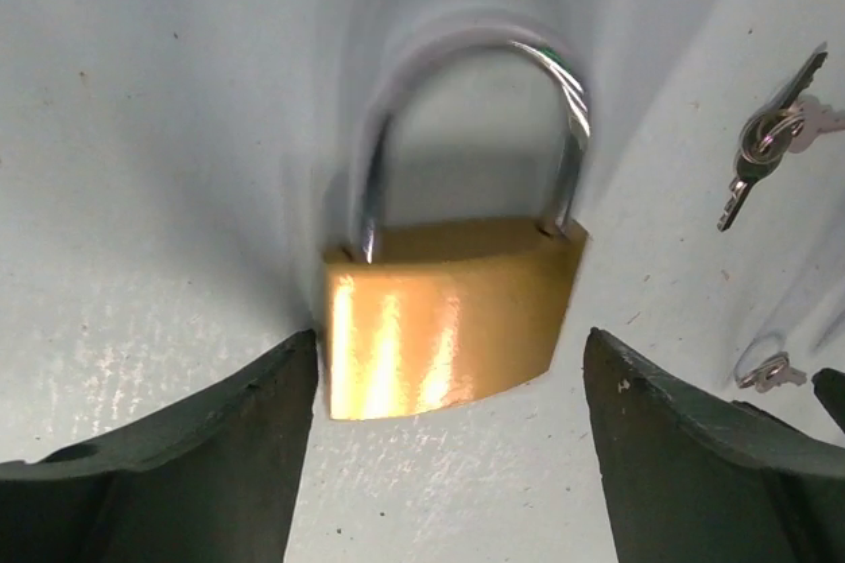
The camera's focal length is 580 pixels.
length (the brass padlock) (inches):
3.5
